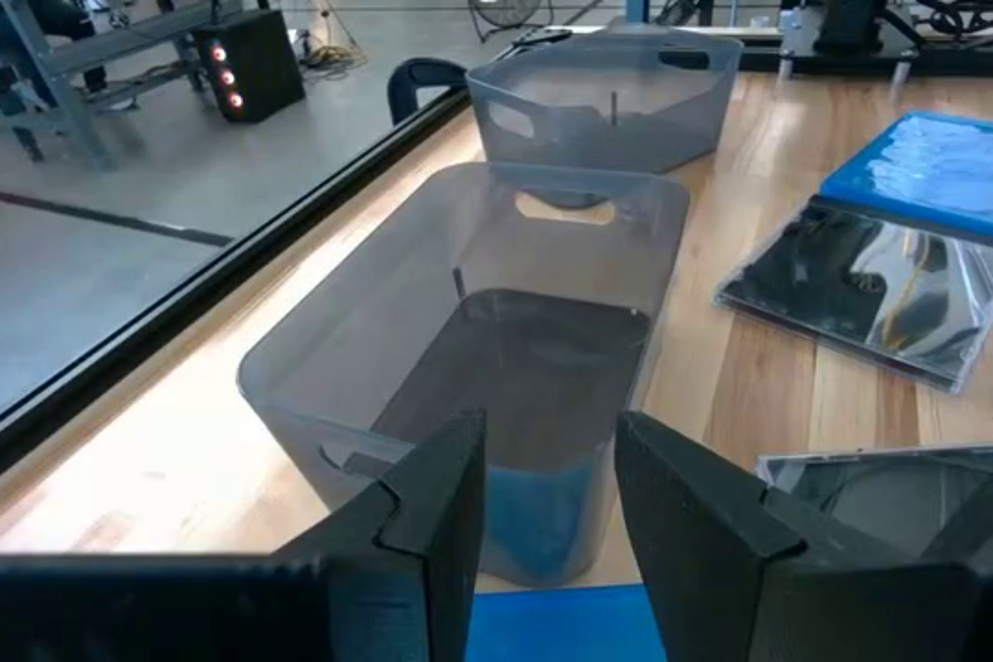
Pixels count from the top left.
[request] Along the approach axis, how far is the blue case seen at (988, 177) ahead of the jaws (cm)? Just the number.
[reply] 31.5
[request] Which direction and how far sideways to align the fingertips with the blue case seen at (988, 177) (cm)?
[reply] right by 31.2
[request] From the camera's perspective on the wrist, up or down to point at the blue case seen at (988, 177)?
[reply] up
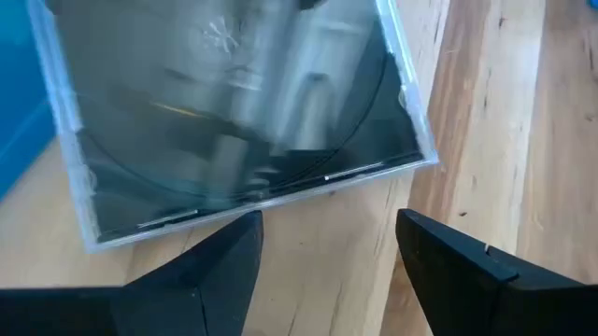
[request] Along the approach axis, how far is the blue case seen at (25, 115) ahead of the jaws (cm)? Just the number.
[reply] 2.4
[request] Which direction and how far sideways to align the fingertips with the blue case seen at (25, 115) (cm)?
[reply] left by 12.3
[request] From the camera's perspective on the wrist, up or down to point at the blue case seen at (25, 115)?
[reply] up
